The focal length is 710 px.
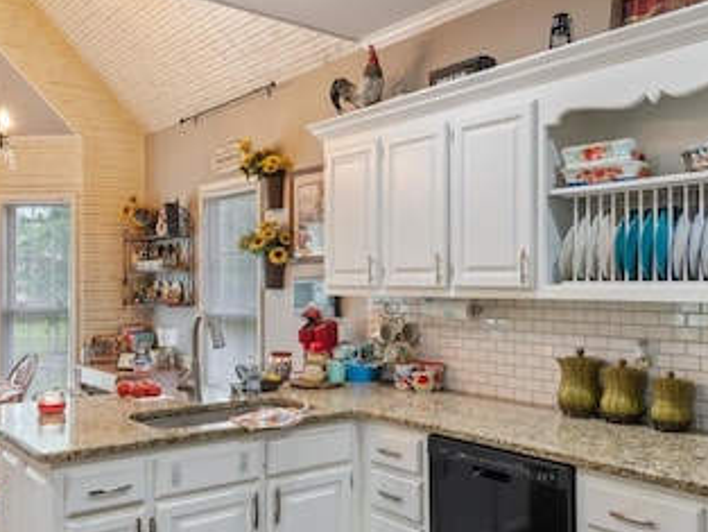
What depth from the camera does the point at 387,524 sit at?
2903 mm

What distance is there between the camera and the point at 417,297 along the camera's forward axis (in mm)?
3593

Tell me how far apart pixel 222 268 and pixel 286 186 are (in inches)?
47.2

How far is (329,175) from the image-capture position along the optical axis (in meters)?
3.79

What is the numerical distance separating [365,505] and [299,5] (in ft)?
7.85

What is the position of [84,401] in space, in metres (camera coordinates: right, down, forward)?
(-1.20, 0.61, 3.17)

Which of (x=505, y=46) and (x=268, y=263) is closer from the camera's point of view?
(x=505, y=46)

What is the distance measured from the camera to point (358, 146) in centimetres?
358

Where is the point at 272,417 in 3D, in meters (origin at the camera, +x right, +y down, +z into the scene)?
(-0.33, 0.61, 2.83)

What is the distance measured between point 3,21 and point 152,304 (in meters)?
2.60

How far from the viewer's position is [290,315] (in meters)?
4.63

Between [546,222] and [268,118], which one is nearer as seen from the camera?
[546,222]

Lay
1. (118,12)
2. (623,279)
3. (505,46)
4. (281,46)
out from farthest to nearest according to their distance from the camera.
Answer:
(118,12) > (281,46) > (505,46) > (623,279)

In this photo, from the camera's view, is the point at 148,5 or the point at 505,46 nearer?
the point at 505,46

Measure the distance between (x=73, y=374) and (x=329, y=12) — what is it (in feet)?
13.9

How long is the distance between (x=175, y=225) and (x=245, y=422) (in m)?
3.44

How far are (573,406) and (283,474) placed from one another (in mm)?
1183

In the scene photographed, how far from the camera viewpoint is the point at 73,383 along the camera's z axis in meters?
6.36

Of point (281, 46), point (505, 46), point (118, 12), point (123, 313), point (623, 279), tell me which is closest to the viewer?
point (623, 279)

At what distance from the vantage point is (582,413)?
2.75 m

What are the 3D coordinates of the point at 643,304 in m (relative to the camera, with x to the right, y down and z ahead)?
(1.13, 0.15, 2.72)

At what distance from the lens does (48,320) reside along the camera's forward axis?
6449 mm

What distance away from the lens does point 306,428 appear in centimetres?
288
